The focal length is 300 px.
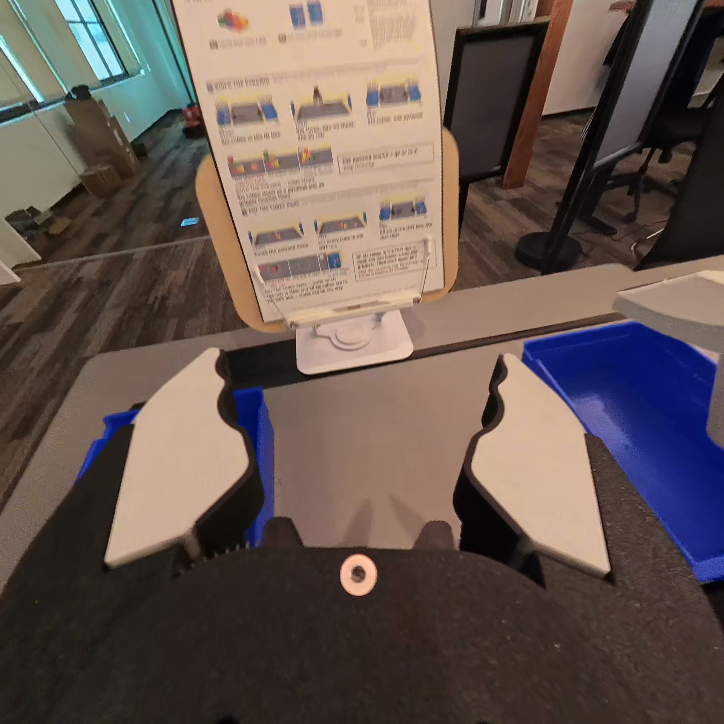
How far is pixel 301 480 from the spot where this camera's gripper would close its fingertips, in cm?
35.2

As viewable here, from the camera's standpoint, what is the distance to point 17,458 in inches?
52.16

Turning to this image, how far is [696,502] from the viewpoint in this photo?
37.9 cm

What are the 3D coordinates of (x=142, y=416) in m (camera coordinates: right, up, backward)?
(-0.061, -0.015, -0.084)

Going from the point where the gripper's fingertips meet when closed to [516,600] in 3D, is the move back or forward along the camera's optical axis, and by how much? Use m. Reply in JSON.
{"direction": "back", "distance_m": 0.097}

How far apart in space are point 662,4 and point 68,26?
7329 millimetres

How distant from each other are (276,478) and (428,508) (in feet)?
0.708

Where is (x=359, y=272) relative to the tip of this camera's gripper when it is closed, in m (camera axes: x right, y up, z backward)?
(-0.003, 0.123, -0.301)

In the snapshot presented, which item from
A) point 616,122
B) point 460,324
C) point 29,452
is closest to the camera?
point 460,324

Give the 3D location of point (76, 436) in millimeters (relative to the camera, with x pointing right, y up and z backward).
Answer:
(-480, -125, -511)

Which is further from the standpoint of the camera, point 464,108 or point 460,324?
point 464,108

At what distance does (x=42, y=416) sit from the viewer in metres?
1.472

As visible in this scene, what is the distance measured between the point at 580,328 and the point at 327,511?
0.576 m

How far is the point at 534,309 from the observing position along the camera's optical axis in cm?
63.8

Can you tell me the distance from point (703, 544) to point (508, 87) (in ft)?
3.150

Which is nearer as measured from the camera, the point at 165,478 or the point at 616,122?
the point at 165,478

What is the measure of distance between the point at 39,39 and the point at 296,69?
249.24 inches

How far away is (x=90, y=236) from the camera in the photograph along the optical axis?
285.2cm

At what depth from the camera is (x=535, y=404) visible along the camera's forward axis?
0.304 feet

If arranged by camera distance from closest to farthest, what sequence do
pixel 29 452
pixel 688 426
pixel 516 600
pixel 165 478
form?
pixel 516 600, pixel 165 478, pixel 688 426, pixel 29 452

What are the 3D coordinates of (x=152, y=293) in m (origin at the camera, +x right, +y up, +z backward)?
(-1.451, 0.475, -2.108)

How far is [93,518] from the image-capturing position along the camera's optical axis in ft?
0.198

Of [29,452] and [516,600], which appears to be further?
[29,452]

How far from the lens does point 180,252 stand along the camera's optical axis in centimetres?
249.0

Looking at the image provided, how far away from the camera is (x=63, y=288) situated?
2.258 m

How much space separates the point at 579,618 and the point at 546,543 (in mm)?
11

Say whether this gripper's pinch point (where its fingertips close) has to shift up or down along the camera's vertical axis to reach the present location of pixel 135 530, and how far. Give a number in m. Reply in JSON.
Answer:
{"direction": "down", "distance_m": 0.040}
